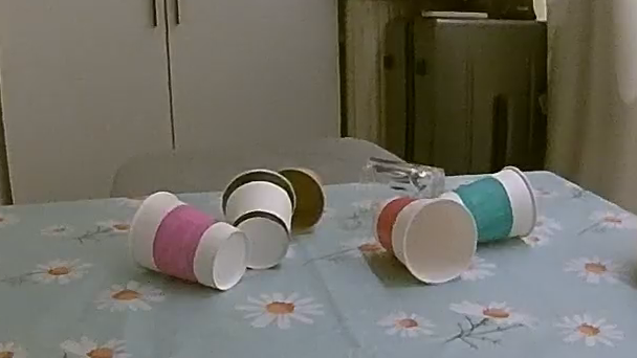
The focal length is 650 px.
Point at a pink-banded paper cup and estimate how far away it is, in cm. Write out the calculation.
Position in the image: (177, 238)
Endpoints: (133, 221), (246, 262)
Apparent size = √((246 − 133)² + (262 − 221)²) = 120 px
Real size ≈ 10.5 cm
Depth = focal length × real size ÷ apparent size = 650 × 10.5 ÷ 120 = 56.9 cm
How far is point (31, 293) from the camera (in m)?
0.557
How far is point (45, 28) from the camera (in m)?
1.754
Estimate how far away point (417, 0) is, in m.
1.496
